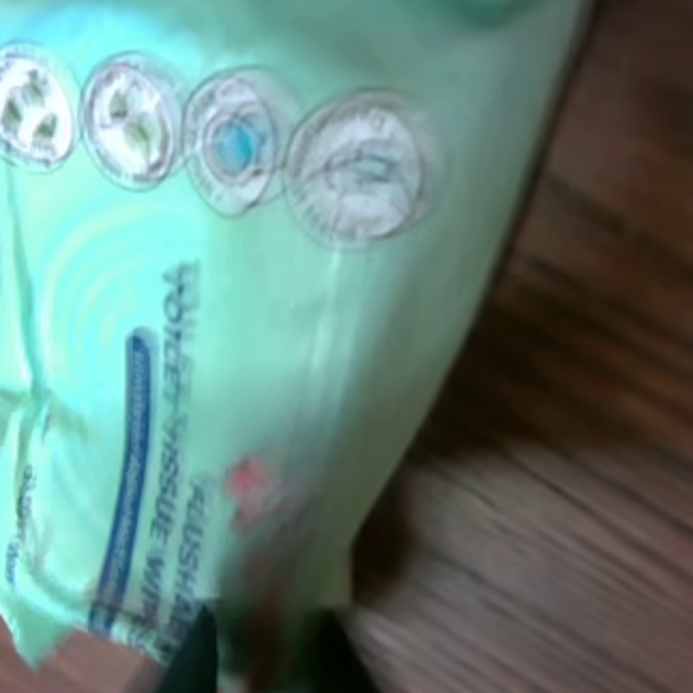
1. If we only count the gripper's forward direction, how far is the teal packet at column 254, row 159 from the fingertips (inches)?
0.4
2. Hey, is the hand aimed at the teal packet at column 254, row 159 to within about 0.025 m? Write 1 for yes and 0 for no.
0
